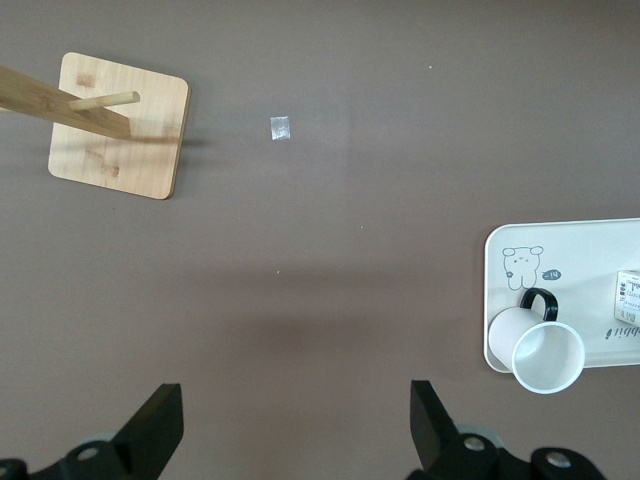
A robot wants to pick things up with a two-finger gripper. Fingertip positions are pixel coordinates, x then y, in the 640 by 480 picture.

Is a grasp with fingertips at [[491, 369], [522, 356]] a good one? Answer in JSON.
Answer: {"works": true}

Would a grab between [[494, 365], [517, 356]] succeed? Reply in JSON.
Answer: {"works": true}

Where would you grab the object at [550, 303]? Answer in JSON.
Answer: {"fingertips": [[486, 357], [523, 347]]}

